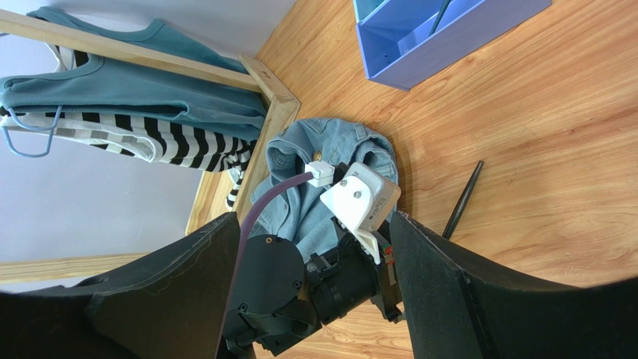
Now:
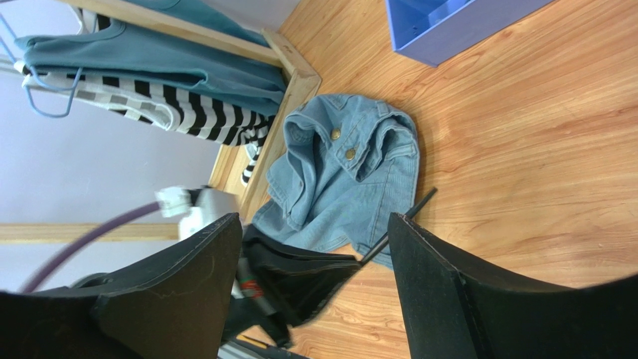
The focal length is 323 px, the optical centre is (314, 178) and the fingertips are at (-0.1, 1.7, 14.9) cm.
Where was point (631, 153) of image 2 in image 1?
[585, 168]
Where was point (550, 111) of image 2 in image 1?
[513, 131]
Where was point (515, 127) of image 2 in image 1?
[483, 146]
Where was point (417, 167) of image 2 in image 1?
[396, 186]
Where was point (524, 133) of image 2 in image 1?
[492, 151]
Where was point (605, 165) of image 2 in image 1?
[565, 179]
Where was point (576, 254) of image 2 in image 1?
[547, 263]
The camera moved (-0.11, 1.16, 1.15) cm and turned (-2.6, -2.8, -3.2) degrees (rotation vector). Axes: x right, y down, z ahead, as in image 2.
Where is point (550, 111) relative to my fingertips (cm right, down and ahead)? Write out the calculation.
Same point in image 1: (513, 131)
Lens distortion: small
Without the rotation = (513, 131) rotated by (2.6, 2.8, 3.2) degrees = (540, 126)
Disparity in y = 126 - 111 = 15 px
Pixels from centre = 126 - 178 = -52 px
Depth = (focal length * move down - pixels from centre * move ahead) / disparity = (323 * 1.16 - (-52) * 1.15) / 15 = (374.68 - (-59.8)) / 15 = 434.48 / 15 = 29.0 cm
Right of the camera ~ 21.4 cm
Down from the camera ~ -6.1 cm
Offset = (right, down, depth) - fingertips = (21.4, -6.1, 29.0) - (-0.1, 1.7, 14.9) = (21.5, -7.8, 14.1) cm
Between the fingers? no
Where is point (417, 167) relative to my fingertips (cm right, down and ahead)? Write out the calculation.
Same point in image 1: (396, 186)
Lens distortion: small
Without the rotation = (396, 186) rotated by (2.6, 2.8, 3.2) degrees = (413, 176)
Disparity in y = 176 - 167 = 9 px, too small to triangulate
Estimated depth ~ 37.5 cm
Right of the camera = (x - centre x) * depth / focal length = (417 - 314) * 37.5 / 323 = 12.0 cm
Down from the camera = (y - centre y) * depth / focal length = (167 - 178) * 37.5 / 323 = -1.3 cm
Offset = (right, down, depth) - fingertips = (12.0, -1.3, 37.5) - (-0.1, 1.7, 14.9) = (12.1, -3.0, 22.6) cm
Between the fingers? no
